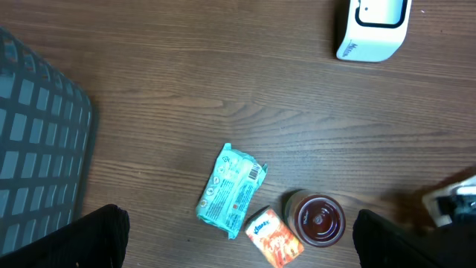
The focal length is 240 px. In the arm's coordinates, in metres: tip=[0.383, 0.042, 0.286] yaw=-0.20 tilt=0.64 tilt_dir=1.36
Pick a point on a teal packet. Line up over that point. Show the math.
Teal packet: at (239, 174)
Going straight down, the gripper lands at: (236, 190)
Gap right in the picture: about 0.003 m
Gap up in the picture: about 0.023 m
Picture right, in the arm's axes = (cos(yaw), sin(yaw)) = (cos(-0.20), sin(-0.20)) = (0.980, -0.199)
Picture up, in the arm's axes = (-sin(yaw), cos(yaw)) = (0.199, 0.980)
Move = gap right * picture right + gap up * picture up = 0.003 * (0.980, -0.199) + 0.023 * (0.199, 0.980) = (0.008, 0.022) m
New position = tip + move = (0.383, 0.042) + (0.008, 0.022) = (0.391, 0.064) m
Distance to move = sqrt(0.008^2 + 0.022^2) = 0.023 m
Lined up to begin with (within 0.02 m)? 0.023 >= 0.02, so no
